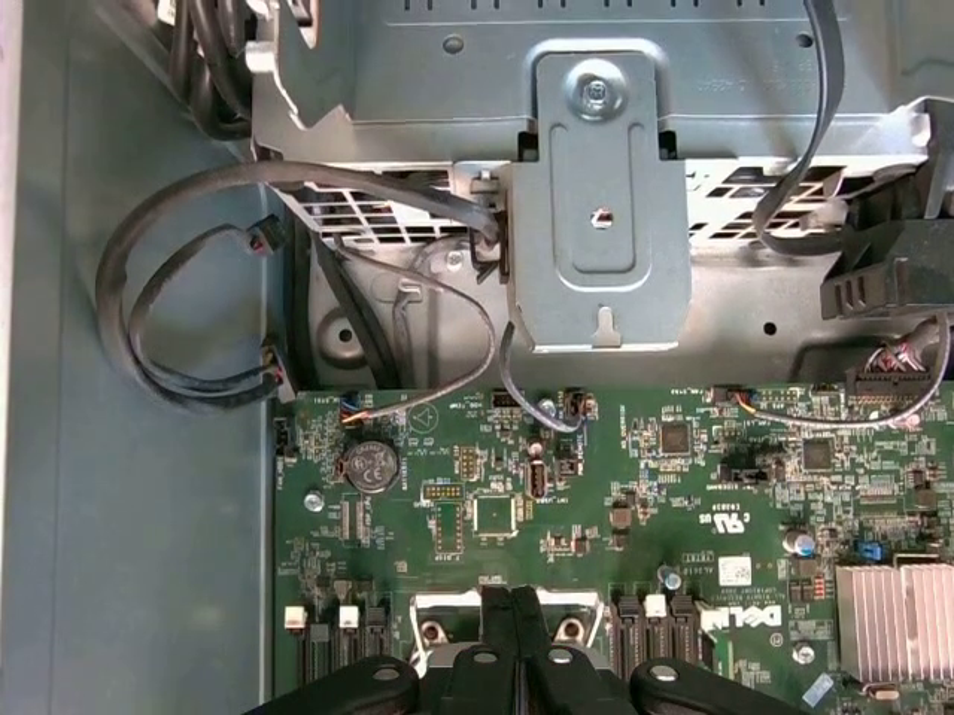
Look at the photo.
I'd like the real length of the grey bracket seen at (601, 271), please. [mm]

Maybe 82 millimeters.

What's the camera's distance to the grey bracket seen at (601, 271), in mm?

About 161 millimeters.

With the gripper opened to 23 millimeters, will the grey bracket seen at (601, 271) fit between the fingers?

nope

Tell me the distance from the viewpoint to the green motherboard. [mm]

Depth: 238 millimeters.

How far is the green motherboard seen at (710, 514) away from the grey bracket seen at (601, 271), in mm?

Close to 131 millimeters.

